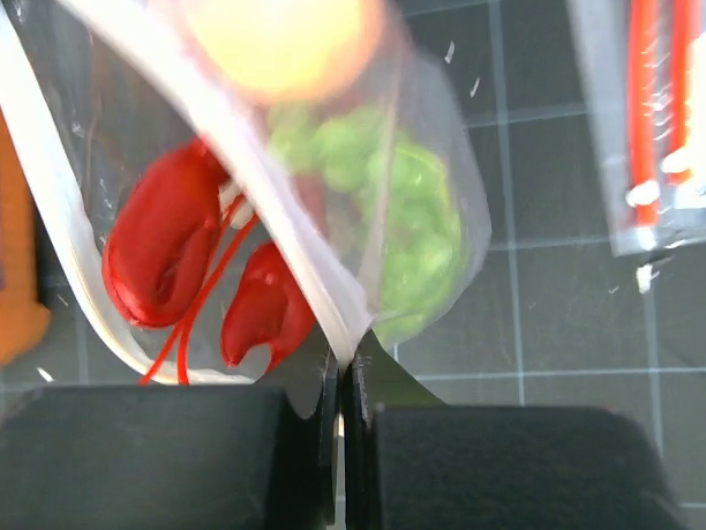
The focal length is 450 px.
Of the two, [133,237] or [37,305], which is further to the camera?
[37,305]

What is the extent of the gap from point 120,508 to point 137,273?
13.2 centimetres

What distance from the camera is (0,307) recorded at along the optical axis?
39.3cm

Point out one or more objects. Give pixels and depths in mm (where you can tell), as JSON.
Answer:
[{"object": "lobster", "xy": [170, 259], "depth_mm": 157}, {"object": "white zipper strip", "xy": [285, 218]}]

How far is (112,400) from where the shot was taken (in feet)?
0.111

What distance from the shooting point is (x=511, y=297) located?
1.257 feet

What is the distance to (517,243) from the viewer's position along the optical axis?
1.252 ft

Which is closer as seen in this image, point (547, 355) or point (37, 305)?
point (547, 355)

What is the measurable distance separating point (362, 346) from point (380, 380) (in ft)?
0.069

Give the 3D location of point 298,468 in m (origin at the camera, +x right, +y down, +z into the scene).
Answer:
(-0.007, 0.024, 0.054)

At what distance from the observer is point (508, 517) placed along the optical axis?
0.029m

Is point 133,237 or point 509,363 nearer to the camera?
point 133,237

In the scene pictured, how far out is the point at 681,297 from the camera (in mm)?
360

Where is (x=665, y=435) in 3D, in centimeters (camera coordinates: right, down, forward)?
(25.2, 13.8, 36.3)

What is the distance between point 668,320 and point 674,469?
0.120 m

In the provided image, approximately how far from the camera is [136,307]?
0.476ft

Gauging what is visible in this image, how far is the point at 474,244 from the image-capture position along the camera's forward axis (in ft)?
1.260

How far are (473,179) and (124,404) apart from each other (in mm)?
381
